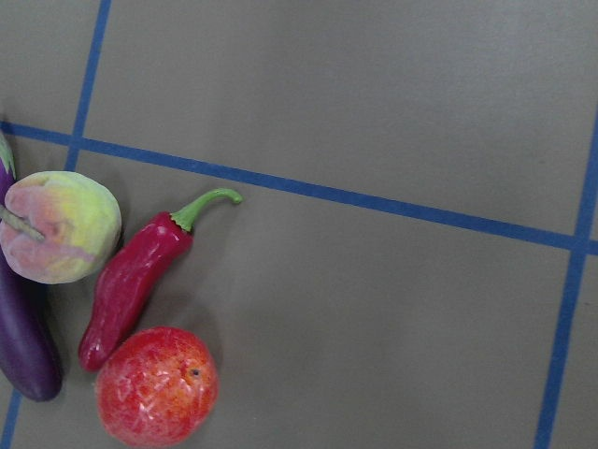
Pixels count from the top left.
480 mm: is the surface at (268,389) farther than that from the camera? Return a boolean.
False

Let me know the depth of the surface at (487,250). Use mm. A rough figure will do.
The camera is 304 mm from the surface at (487,250).

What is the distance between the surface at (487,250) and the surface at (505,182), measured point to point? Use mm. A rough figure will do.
About 49 mm, straight-line.

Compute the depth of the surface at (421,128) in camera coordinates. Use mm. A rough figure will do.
Its depth is about 316 mm.

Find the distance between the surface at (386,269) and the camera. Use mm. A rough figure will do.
About 314 mm from the camera.

